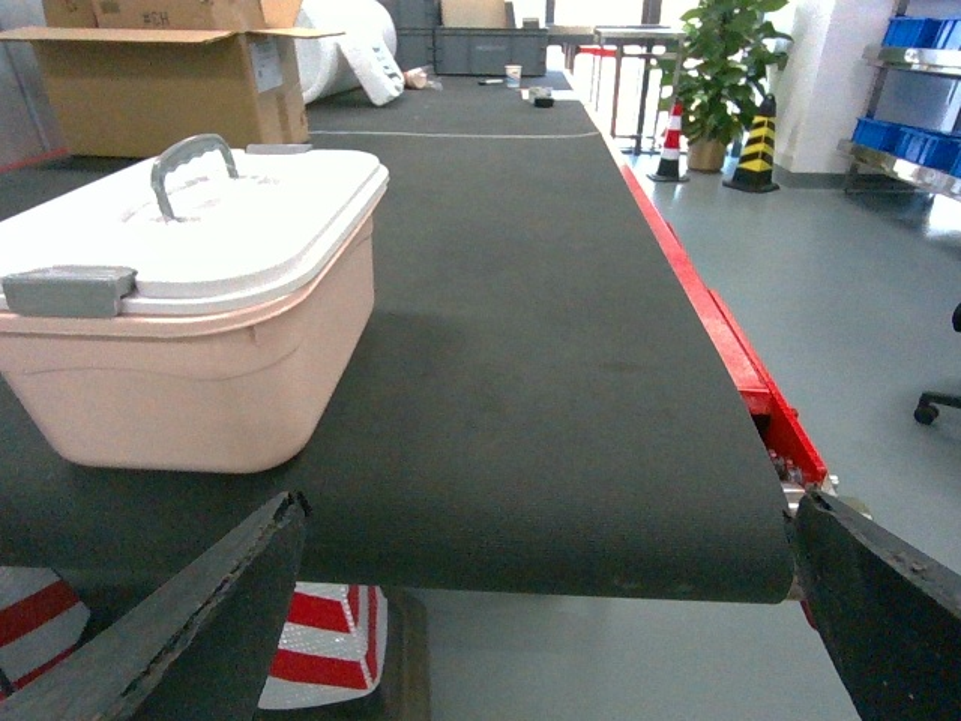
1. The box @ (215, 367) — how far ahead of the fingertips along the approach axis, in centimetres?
23.2
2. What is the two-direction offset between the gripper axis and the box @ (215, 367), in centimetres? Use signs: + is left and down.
(17.6, 10.6)
